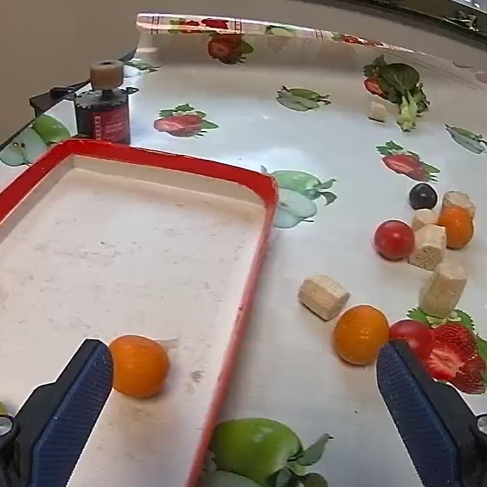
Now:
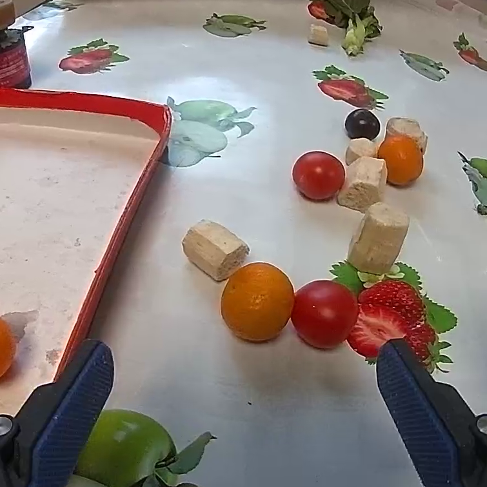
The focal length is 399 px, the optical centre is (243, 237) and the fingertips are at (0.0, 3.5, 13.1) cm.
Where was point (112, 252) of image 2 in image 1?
[248, 295]
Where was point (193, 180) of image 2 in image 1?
[294, 240]
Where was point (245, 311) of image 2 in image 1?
[357, 340]
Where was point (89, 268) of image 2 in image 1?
[224, 307]
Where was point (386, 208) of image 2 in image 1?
[450, 265]
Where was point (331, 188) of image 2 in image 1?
[404, 250]
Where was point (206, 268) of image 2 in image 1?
[318, 309]
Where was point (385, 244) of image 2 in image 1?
[449, 293]
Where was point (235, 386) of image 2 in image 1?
[344, 399]
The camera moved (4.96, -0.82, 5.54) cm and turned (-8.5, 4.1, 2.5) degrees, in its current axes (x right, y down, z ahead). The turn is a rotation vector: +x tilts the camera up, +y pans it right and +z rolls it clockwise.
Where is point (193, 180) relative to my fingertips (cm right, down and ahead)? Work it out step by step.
Match in image 1: (294, 240)
Lens distortion: small
Corrected for the turn = (294, 240) rotated by (8.5, -4.1, -2.5) degrees = (264, 179)
Shift in x = 264 - 193 = 71 px
Pixels from centre = 264 - 243 = 21 px
Depth = (focal length · move right - pixels from centre · move ahead) / shift = (399 · 4.96 - 21 · 5.54) / 71 = (1979.04 - 116.34) / 71 = 1862.7 / 71 = 26.2 cm
Right of the camera = (x - centre x) · depth / focal length = (193 - 243) · 26.2 / 399 = -3.3 cm
Down from the camera = (y - centre y) · depth / focal length = (180 - 237) · 26.2 / 399 = -3.7 cm
From the fingertips = (right, down, depth) - fingertips = (-3.3, -3.7, 26.2) - (0.0, 3.5, 13.1) = (-3.3, -7.2, 13.1) cm
Would the fingertips close on that exact spot? no
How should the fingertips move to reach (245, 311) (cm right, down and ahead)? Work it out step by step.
Match in image 1: (357, 340)
Lens distortion: too large to triangulate
Depth ≈ 16.9 cm
Right of the camera = (x - centre x) · depth / focal length = (245 - 243) · 16.9 / 399 = 0.1 cm
Down from the camera = (y - centre y) · depth / focal length = (311 - 237) · 16.9 / 399 = 3.1 cm
From the fingertips = (right, down, depth) - fingertips = (0.1, 3.1, 16.9) - (0.0, 3.5, 13.1) = (0.1, -0.4, 3.8) cm
Would the fingertips close on that exact spot? no
